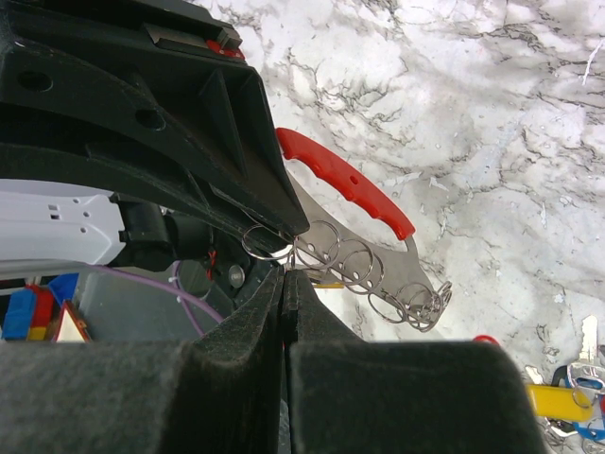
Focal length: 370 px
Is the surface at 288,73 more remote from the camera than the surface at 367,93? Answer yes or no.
yes
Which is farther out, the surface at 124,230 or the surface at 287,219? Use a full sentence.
Between the surface at 124,230 and the surface at 287,219, the object deeper in the scene is the surface at 124,230.
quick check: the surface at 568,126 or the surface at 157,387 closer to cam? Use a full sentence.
Of the two, the surface at 568,126 and the surface at 157,387, the one nearest the camera is the surface at 157,387.
